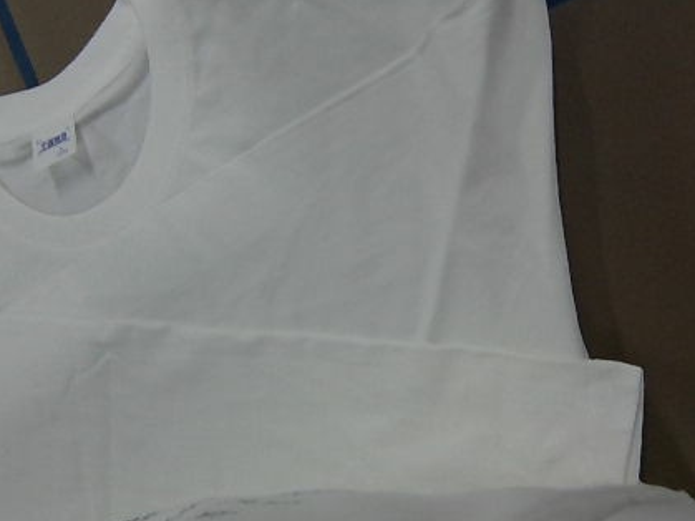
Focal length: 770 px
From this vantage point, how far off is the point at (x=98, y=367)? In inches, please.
18.1 in or so.
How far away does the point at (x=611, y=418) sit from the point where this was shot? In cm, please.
I'd say 35.2 cm.
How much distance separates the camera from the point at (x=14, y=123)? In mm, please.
457 mm from the camera.
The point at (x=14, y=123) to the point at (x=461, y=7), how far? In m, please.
The distance is about 0.275 m.
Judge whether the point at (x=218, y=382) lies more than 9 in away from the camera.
Yes
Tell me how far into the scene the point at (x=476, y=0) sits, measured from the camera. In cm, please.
Somewhere near 34.4 cm.
